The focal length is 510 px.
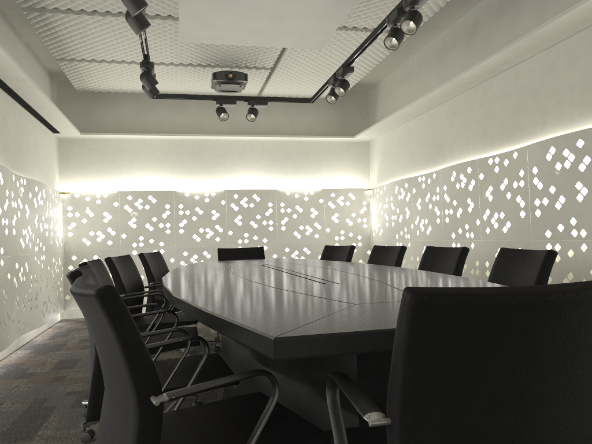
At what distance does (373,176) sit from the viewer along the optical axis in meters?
6.46

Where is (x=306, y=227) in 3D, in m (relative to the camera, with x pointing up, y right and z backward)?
(-0.07, 0.13, -6.36)

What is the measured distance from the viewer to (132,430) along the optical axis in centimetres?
96

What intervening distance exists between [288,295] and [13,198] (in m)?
3.24

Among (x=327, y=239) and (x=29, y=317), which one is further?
(x=327, y=239)

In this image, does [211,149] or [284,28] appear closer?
[284,28]

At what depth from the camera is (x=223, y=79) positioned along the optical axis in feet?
15.4

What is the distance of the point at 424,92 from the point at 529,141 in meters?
1.69

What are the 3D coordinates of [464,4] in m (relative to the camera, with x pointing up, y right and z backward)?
(1.76, 1.36, -4.15)

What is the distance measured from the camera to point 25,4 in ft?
11.5

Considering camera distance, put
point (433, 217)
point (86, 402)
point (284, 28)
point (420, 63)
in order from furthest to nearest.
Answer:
1. point (420, 63)
2. point (433, 217)
3. point (284, 28)
4. point (86, 402)

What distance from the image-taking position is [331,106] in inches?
255

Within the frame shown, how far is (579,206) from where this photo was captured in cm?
307

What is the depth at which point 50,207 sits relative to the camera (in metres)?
5.07

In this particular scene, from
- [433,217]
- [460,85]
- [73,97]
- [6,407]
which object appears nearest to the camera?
[6,407]

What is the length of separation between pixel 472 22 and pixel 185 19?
246cm

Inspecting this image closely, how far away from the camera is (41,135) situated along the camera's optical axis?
5.07 m

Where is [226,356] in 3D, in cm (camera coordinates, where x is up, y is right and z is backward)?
(-64, -33, -243)

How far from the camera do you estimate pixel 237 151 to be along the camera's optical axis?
620 cm

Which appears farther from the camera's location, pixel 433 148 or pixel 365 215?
pixel 365 215

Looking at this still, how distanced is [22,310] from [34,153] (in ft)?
5.00

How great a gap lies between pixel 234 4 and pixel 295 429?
2.43 metres

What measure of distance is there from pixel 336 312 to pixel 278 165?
5216mm
